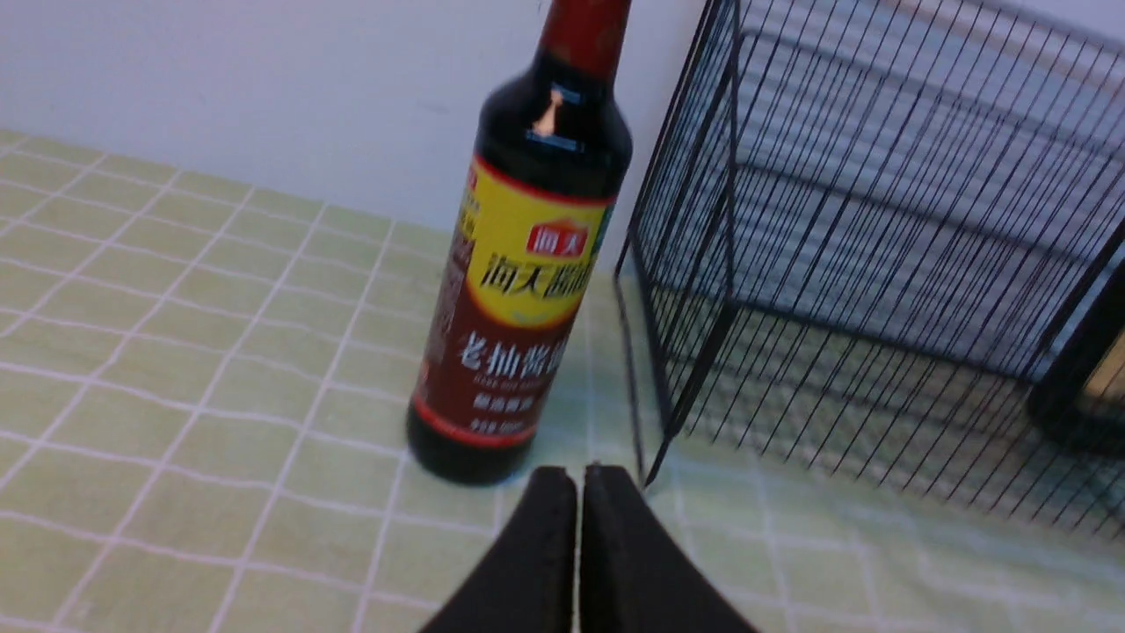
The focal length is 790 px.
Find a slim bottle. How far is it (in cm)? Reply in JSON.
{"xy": [523, 263], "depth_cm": 31.0}
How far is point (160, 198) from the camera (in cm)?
50.4
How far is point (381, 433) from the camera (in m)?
0.385
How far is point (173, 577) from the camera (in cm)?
29.0
